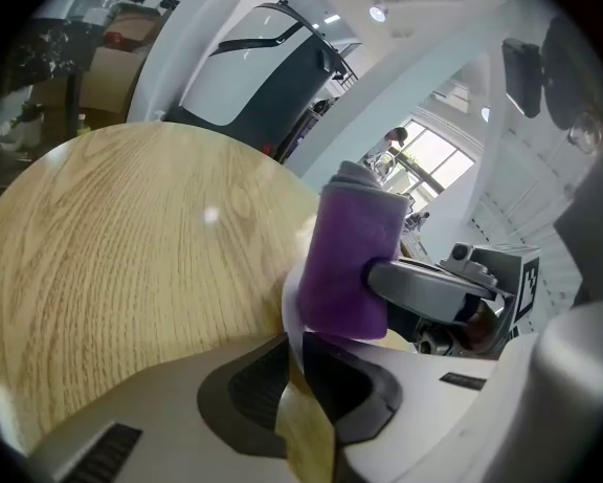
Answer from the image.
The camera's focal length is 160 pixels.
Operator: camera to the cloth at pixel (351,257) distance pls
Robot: 10.7 cm
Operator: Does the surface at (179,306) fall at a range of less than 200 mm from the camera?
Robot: yes
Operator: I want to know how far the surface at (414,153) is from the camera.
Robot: 491.4 cm
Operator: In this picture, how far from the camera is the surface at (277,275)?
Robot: 14.0 cm
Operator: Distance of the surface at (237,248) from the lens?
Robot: 12.7 cm
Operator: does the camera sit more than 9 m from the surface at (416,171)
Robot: no
